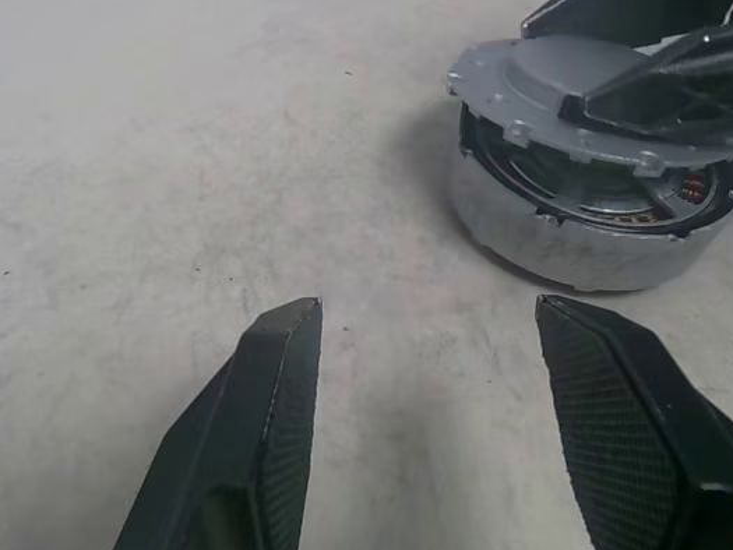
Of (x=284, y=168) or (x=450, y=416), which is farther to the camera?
(x=284, y=168)

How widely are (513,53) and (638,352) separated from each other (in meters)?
0.124

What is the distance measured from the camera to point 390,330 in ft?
0.505

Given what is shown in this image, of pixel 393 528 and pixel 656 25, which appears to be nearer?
pixel 393 528

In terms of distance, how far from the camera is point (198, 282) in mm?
161

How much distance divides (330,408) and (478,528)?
43 millimetres

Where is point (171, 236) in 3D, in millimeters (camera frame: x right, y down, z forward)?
(-62, -12, 174)

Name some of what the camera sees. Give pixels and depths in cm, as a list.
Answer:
- shiny round wall (566, 238): 15.1 cm

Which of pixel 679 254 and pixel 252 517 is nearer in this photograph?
pixel 252 517

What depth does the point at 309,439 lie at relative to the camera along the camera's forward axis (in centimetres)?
9.6

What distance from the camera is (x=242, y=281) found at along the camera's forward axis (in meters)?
0.161

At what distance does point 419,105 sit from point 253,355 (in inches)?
7.00

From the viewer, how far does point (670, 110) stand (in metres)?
0.135

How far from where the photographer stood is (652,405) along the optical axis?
65 mm

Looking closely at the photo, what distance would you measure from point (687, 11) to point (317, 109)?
0.137 meters

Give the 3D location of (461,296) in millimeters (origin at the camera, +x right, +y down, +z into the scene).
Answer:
(28, 6, 164)

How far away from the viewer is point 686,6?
182 mm

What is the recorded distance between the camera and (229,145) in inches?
8.07
